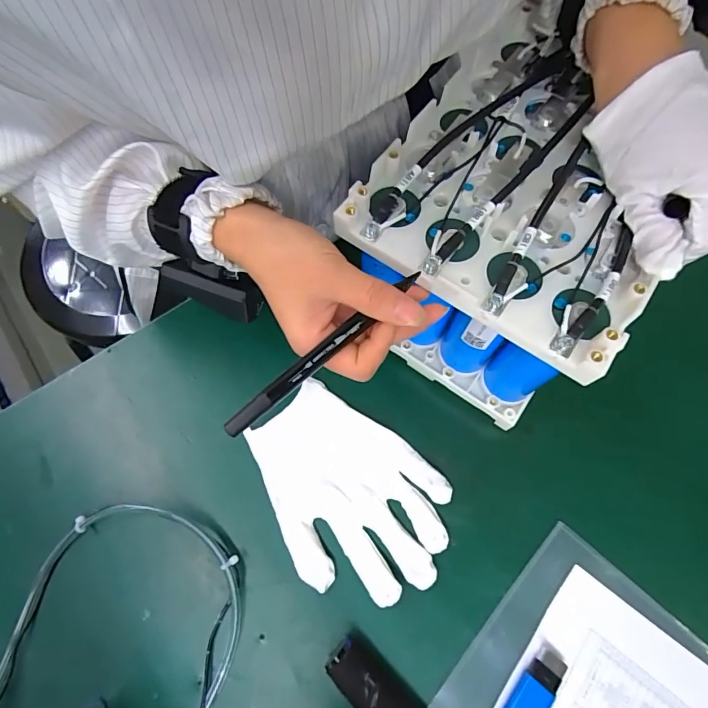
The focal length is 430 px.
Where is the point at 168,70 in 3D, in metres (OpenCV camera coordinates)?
(-0.107, -0.164, 0.247)

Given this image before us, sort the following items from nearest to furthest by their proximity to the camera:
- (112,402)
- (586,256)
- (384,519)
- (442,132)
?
(586,256), (442,132), (384,519), (112,402)

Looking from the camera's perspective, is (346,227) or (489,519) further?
(489,519)

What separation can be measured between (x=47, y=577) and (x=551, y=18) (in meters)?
0.544

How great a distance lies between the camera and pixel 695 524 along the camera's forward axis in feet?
1.233

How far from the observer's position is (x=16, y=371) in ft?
2.383

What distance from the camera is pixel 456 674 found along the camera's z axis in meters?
0.296

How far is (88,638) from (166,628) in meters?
0.057

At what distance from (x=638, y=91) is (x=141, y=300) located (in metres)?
0.458

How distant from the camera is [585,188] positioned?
10.58 inches

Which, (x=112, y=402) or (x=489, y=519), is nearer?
(x=489, y=519)

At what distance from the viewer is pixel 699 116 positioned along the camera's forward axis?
0.725ft

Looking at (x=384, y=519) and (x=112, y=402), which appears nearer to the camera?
(x=384, y=519)

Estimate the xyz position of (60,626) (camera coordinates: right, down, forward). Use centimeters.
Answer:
(-21.7, 20.2, 31.5)

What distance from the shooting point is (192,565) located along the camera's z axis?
32.4 centimetres

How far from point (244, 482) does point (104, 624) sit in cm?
13.7

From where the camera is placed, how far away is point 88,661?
30.7 centimetres

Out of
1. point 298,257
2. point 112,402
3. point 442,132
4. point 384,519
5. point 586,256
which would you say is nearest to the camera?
point 298,257

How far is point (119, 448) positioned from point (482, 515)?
30.4 cm

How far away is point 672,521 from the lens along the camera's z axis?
377 millimetres

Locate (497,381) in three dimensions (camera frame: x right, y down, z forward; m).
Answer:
(0.117, 0.023, 0.348)

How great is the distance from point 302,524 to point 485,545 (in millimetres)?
141

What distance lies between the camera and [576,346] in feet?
0.753
